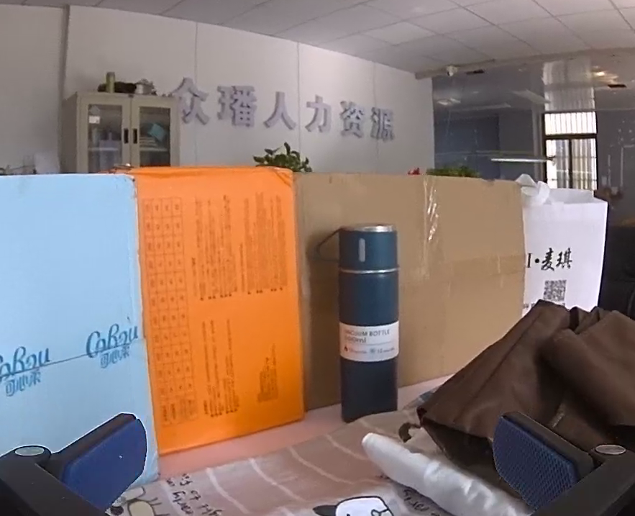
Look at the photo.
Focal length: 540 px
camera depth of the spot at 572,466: 0.09 m.
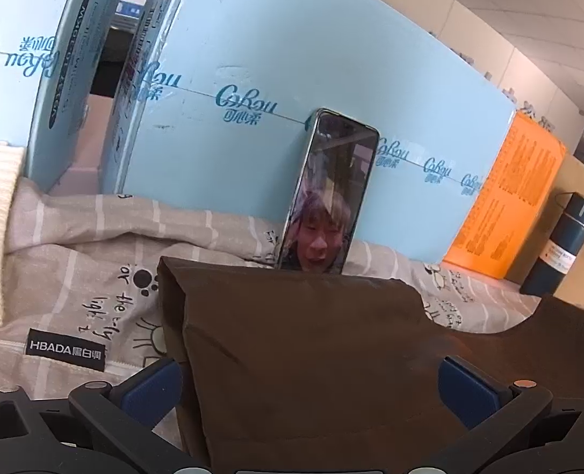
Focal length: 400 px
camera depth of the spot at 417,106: 0.40 m.
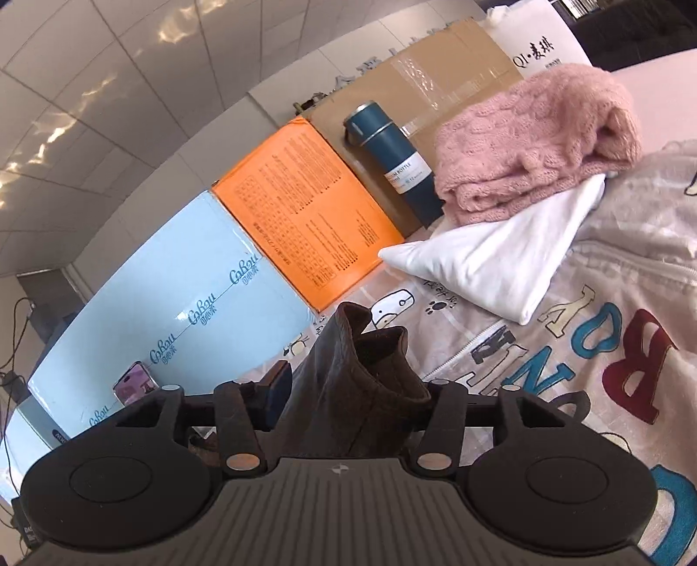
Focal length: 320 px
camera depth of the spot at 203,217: 0.45 m.
